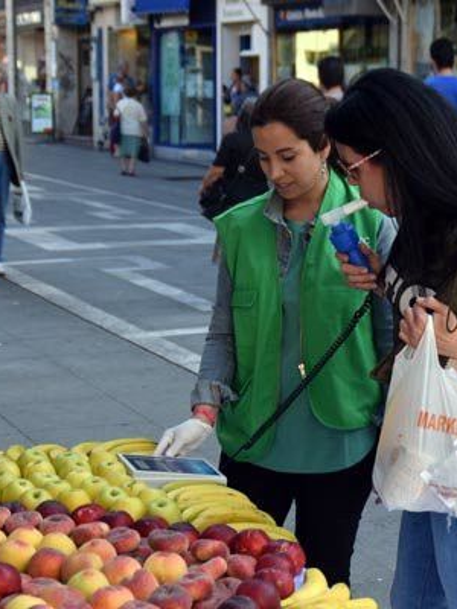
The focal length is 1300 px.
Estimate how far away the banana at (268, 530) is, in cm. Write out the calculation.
Opposite edges: (227, 523), (296, 539)
Real span ≈ 16.3 cm
Apparent span = sqrt((296 - 227)^2 + (539 - 523)^2) = 71 px
Depth = focal length * real span / apparent span = 1300 * 16.3 / 71 = 298.5 cm
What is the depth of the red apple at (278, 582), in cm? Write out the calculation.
Opposite edges: (261, 569), (292, 593)
Real span ≈ 8.1 cm
Apparent span = sqrt((292 - 261)^2 + (593 - 569)^2) = 39 px
Depth = focal length * real span / apparent span = 1300 * 8.1 / 39 = 270.0 cm
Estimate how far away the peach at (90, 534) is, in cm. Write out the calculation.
Opposite edges: (70, 538), (108, 525)
Real span ≈ 8.6 cm
Apparent span = sqrt((108 - 70)^2 + (538 - 525)^2) = 40 px
Depth = focal length * real span / apparent span = 1300 * 8.6 / 40 = 279.5 cm
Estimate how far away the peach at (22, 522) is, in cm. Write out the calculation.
Opposite edges: (3, 525), (42, 517)
Real span ≈ 8.8 cm
Apparent span = sqrt((42 - 3)^2 + (525 - 517)^2) = 40 px
Depth = focal length * real span / apparent span = 1300 * 8.8 / 40 = 286.0 cm
